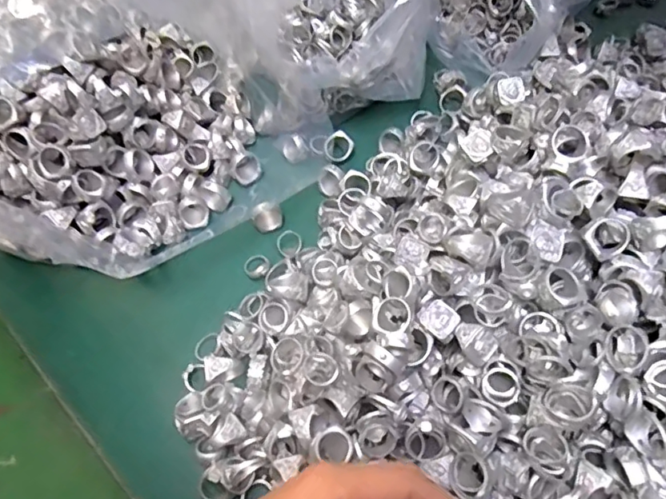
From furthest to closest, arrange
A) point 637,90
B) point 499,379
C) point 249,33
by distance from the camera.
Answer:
point 249,33 > point 637,90 > point 499,379

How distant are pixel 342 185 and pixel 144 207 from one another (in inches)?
6.71

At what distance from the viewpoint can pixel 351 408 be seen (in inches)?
13.37

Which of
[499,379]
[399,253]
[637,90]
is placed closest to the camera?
[499,379]

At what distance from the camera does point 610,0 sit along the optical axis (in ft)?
1.926

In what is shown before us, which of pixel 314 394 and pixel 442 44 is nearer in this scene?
pixel 314 394

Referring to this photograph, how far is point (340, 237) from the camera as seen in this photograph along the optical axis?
430 mm

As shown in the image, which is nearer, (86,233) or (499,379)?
(499,379)

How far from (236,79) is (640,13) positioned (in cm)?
44.5

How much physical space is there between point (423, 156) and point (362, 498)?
307mm

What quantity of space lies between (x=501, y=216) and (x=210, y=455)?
24.3 cm

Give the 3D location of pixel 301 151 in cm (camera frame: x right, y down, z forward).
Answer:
(-2.8, -8.8, 49.3)

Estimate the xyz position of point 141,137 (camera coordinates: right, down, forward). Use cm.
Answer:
(-16.2, -9.4, 46.7)

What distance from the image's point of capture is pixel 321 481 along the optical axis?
240 mm

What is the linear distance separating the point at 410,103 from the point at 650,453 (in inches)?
13.98

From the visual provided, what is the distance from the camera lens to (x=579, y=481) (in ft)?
0.982

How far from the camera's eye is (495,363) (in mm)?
329

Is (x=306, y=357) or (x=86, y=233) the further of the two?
(x=86, y=233)

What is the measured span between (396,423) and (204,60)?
15.72 inches

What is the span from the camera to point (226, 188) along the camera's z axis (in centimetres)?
48.9

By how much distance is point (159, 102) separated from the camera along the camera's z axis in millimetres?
489

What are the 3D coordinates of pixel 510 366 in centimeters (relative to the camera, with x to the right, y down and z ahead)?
(10.5, 6.9, 32.5)

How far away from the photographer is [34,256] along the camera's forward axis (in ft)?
1.464
